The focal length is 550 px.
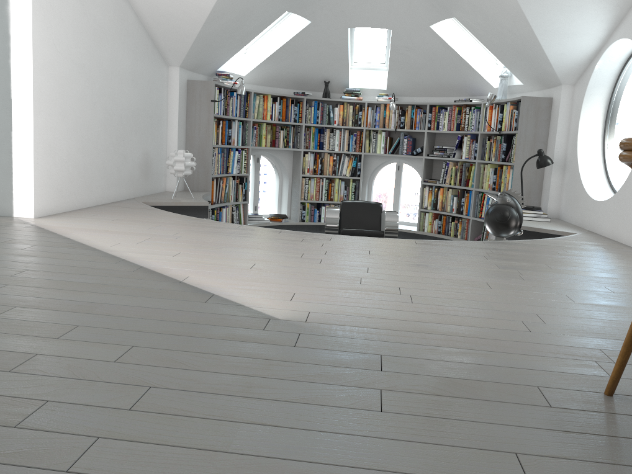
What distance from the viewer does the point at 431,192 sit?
8.01 meters

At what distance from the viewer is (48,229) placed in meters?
3.69

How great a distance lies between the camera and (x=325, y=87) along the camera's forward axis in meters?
8.17

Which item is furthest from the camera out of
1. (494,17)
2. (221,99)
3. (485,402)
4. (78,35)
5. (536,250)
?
(221,99)

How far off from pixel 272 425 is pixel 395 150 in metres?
7.35

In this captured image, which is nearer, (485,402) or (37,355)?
(485,402)

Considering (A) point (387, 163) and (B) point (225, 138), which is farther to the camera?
(A) point (387, 163)

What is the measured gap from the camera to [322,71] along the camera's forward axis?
8004 mm

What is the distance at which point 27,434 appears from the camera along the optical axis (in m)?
1.22

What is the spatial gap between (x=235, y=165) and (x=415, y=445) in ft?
21.3

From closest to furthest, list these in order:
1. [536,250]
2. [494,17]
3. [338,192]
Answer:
[536,250] → [494,17] → [338,192]

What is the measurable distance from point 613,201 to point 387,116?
13.1 ft

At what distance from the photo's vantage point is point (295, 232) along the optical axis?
417 centimetres

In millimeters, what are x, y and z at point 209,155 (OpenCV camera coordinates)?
(-1321, -1014, 6799)

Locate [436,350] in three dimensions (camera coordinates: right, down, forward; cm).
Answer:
(41, 39, 188)

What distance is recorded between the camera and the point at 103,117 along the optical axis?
499 cm

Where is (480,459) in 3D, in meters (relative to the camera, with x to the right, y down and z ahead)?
(0.36, 0.49, 1.23)

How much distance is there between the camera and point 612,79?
552 cm

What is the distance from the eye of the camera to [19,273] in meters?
2.54

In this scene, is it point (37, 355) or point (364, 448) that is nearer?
point (364, 448)

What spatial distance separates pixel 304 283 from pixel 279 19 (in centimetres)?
551

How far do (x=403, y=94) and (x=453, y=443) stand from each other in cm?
761

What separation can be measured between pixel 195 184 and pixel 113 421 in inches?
228
